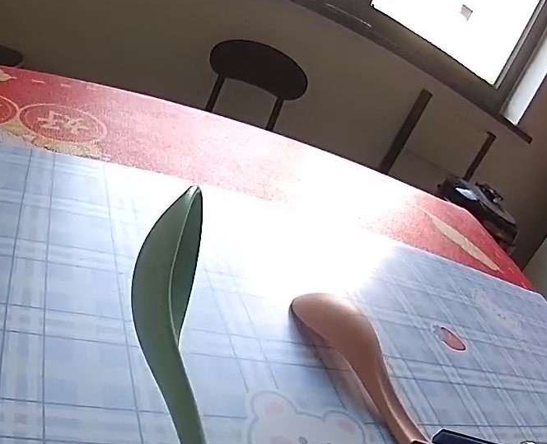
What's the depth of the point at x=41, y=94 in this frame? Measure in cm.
It's about 41.4 cm away.
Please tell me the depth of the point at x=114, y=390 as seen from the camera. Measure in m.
It's roughly 0.172 m from the lens.
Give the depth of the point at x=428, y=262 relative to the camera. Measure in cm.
About 46.7 cm.
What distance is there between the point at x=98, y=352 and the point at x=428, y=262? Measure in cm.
About 35.5 cm.
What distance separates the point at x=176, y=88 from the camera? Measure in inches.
About 48.7 in from the camera.
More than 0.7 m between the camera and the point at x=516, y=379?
no
